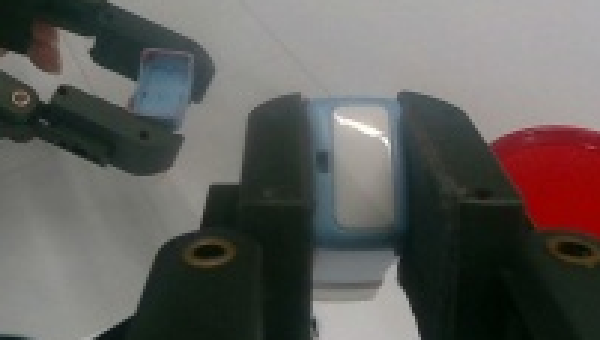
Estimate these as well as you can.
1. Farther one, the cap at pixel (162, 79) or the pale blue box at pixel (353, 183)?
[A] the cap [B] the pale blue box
A
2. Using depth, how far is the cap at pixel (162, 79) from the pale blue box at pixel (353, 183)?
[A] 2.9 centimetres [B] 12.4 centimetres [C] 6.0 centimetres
B
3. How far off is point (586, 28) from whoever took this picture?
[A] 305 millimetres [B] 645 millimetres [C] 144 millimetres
A
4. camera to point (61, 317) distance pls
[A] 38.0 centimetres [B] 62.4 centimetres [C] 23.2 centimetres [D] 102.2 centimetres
C
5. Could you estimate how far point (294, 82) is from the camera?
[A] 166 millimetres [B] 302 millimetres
B
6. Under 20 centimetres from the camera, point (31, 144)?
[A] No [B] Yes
A
